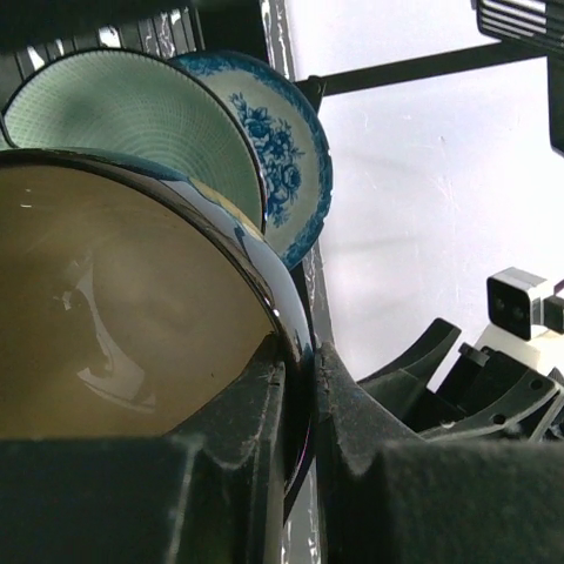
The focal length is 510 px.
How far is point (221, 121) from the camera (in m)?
0.184
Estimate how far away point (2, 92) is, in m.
0.216
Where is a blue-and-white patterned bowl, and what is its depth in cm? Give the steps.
Location: (263, 99)
Endpoints: (225, 52), (320, 230)
Span in pixels = sqrt((320 - 225)**2 + (230 - 52)**2) = 202 px
True span ~ 9.7 cm
Depth = focal length * true span / span in pixels = 510 * 9.7 / 202 = 24.5 cm
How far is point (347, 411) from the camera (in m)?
0.090
